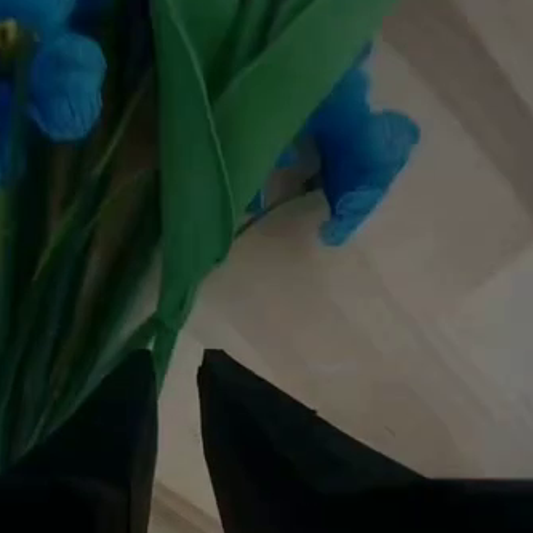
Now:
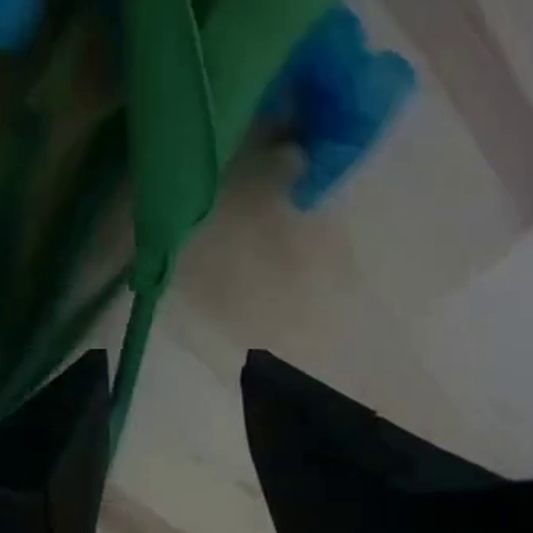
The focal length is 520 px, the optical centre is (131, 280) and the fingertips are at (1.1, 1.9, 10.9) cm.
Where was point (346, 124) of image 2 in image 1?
[363, 173]
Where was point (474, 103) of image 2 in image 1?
[485, 129]
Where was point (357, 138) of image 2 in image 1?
[376, 183]
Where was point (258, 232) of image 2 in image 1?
[291, 265]
